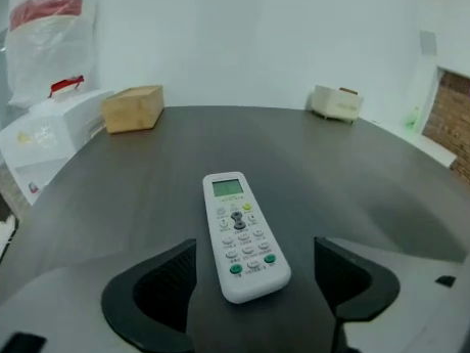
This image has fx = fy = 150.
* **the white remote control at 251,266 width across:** 4.4 centimetres
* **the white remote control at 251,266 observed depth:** 9.1 centimetres
